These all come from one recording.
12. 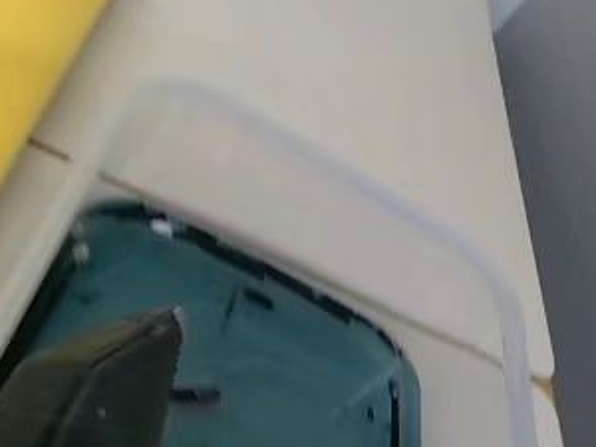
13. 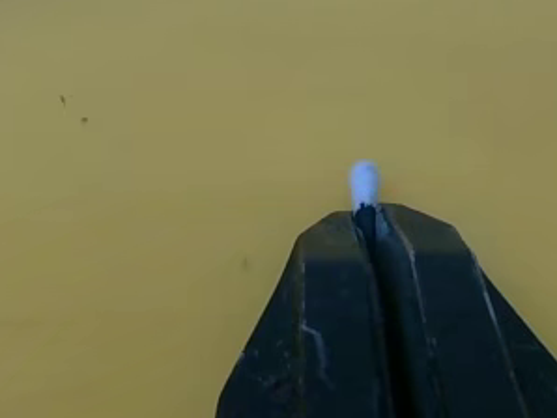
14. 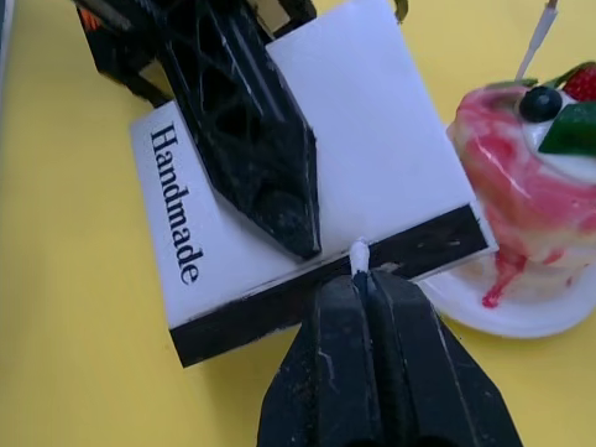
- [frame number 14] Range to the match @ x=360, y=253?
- roughly 105 millimeters
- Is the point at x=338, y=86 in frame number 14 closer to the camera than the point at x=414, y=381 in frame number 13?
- nope
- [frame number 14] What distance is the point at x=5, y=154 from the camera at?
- roughly 218 millimeters
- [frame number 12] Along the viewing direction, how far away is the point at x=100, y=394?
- roughly 77 millimeters
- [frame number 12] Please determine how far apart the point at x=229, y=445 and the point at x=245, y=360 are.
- roughly 34 millimeters
